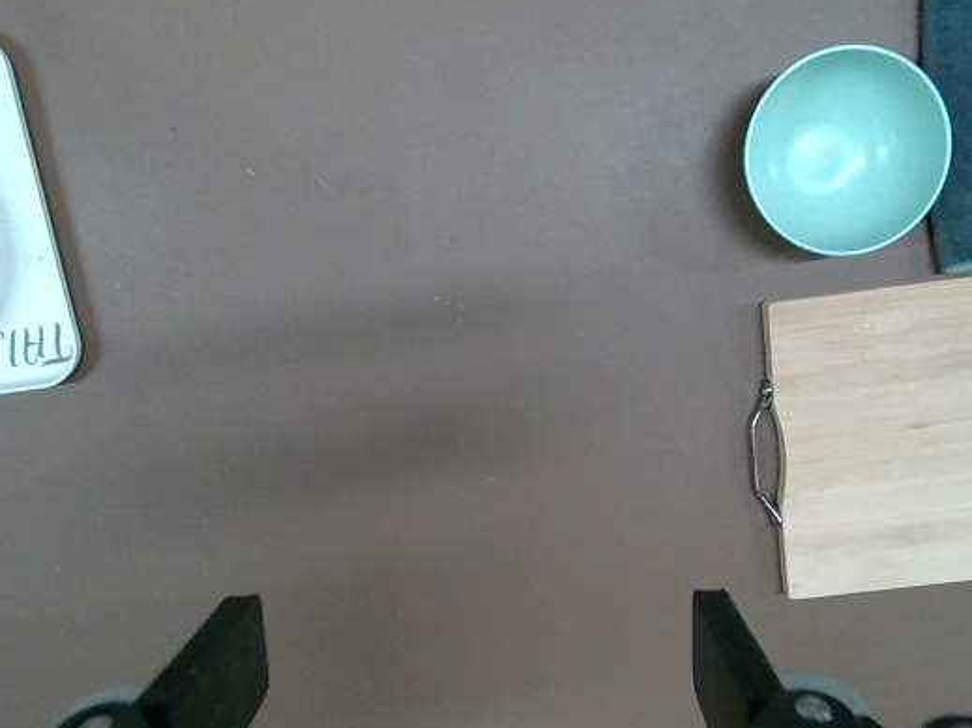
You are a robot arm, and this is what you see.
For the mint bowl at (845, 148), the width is 0.131 m.
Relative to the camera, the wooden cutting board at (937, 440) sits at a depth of 0.540 m.
